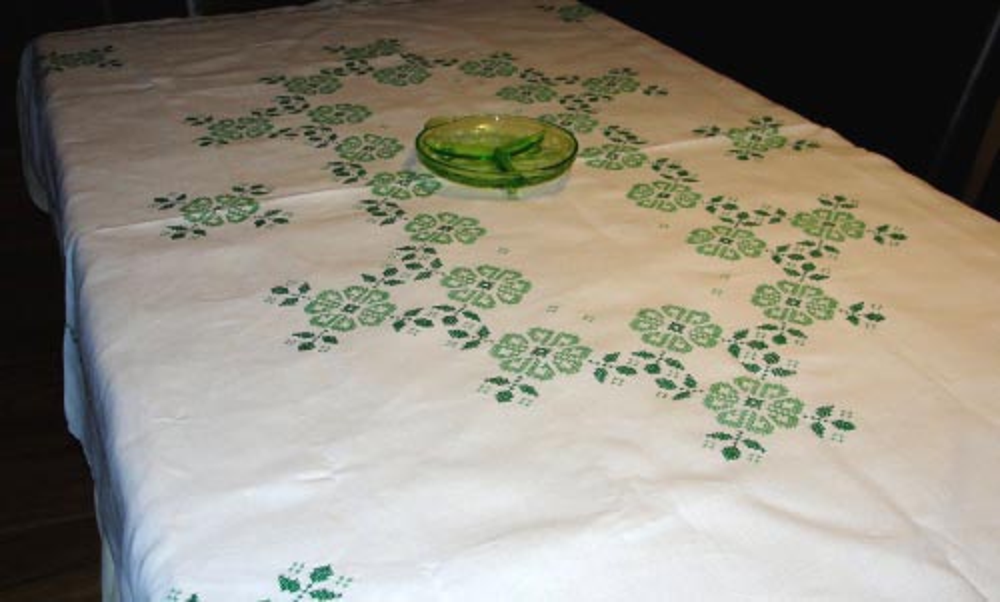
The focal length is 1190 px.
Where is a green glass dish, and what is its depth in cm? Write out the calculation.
Location: (495, 151)
Endpoints: (417, 147), (575, 153)
Size in pixels = √((575 - 417)² + (153 - 147)²) = 158 px
Actual size ≈ 18.0 cm
Distance from the camera = focal length × actual size / size in pixels = 1190 × 18.0 / 158 = 135.6 cm
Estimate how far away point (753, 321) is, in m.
1.11
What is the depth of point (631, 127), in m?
1.46
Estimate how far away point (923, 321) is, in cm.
110.9
